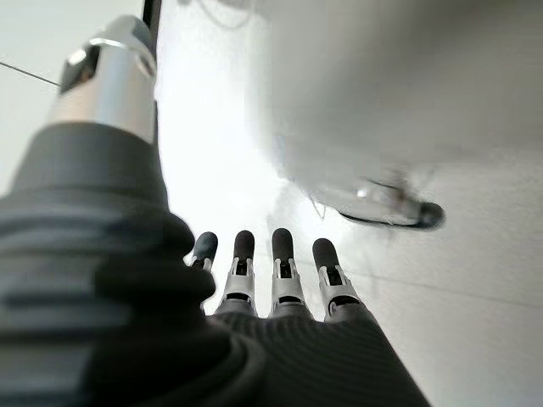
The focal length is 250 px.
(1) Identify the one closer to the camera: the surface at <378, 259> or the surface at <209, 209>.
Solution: The surface at <378, 259>.
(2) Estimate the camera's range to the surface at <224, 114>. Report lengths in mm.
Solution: 611 millimeters.
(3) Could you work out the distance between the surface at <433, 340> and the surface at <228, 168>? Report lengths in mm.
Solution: 587 millimeters.
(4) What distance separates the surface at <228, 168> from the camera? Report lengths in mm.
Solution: 624 millimeters.
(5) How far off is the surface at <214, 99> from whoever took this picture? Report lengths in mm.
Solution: 612 millimeters.
